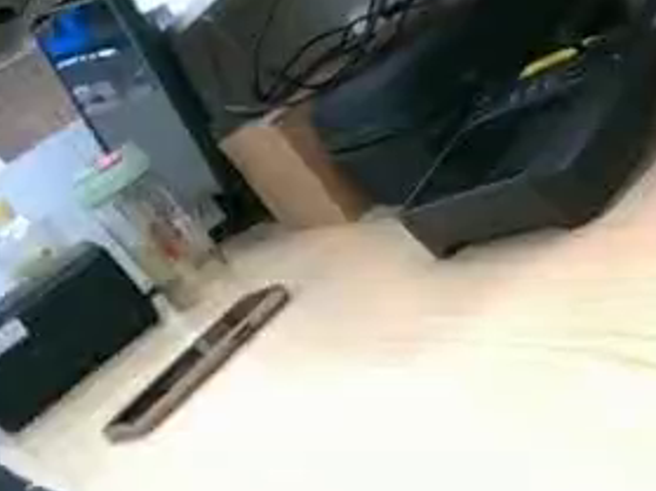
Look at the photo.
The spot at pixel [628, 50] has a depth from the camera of 0.556 meters.
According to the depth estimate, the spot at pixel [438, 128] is 0.727 meters from the camera.
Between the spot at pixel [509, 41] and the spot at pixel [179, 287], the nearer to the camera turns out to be the spot at pixel [509, 41].
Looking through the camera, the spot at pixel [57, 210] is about 1.401 meters away.
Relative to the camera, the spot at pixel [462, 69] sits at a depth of 0.720 meters.
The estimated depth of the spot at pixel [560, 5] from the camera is 0.734 meters.
